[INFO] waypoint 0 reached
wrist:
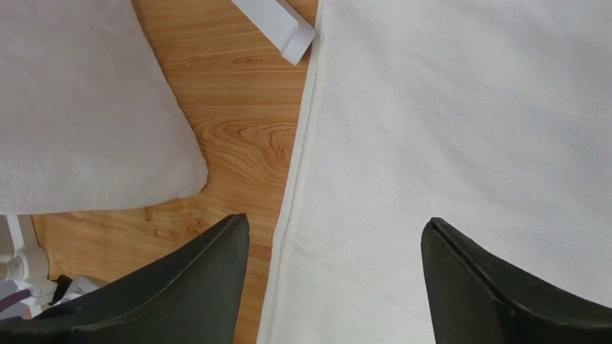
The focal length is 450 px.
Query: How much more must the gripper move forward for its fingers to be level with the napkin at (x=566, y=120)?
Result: 117mm
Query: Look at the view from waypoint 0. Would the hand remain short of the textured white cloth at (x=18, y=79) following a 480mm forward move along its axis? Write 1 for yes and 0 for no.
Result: 0
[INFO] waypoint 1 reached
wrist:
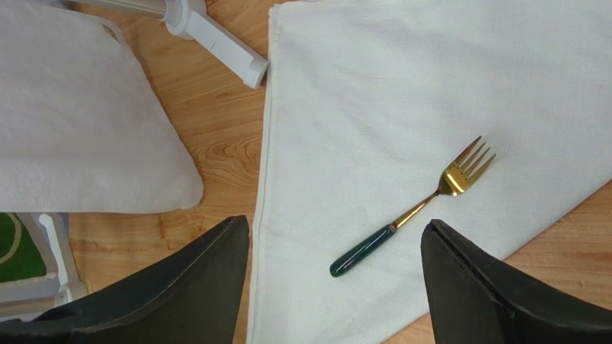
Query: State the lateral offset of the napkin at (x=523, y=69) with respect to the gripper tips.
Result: right by 138mm
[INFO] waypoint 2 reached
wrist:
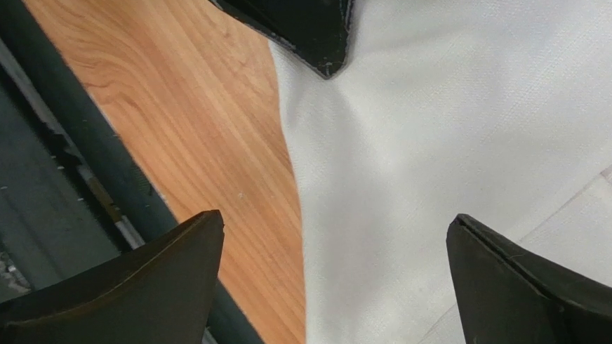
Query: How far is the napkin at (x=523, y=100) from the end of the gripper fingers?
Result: 109mm
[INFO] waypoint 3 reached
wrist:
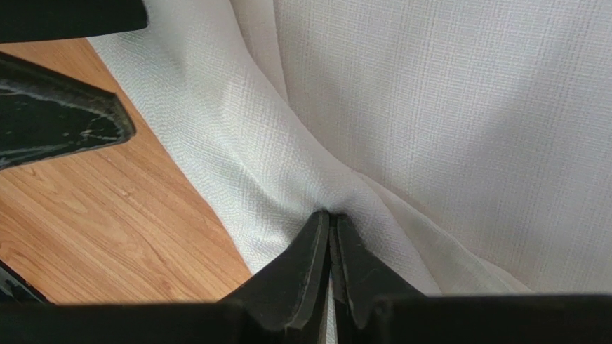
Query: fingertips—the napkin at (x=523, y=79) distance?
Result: 72mm
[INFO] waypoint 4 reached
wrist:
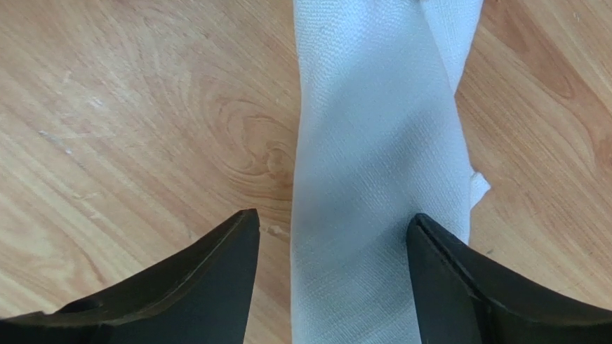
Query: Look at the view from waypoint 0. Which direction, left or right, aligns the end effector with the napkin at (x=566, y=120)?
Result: right
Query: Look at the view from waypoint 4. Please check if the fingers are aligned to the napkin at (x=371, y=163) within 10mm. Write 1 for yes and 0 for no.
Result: 0
